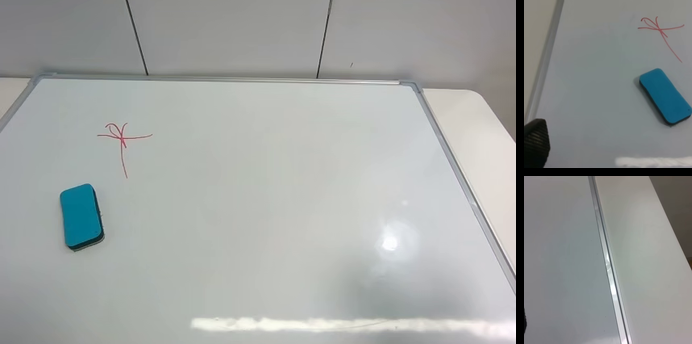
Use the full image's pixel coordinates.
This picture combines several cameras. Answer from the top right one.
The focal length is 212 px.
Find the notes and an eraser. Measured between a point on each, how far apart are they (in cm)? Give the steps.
Notes: pixel (661, 31), depth ≈ 44.9 cm
Eraser: pixel (665, 96), depth ≈ 36.9 cm
Difference in the image plane ≈ 13.1 cm
Depth difference = 44.9 − 36.9 = 8.0 cm
Total distance = √(difference in the image plane² + depth difference²) = √(13.1² + 8.0²) = 15.3 cm
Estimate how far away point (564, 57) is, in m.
0.44
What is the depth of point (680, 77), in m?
0.40
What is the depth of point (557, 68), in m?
0.42
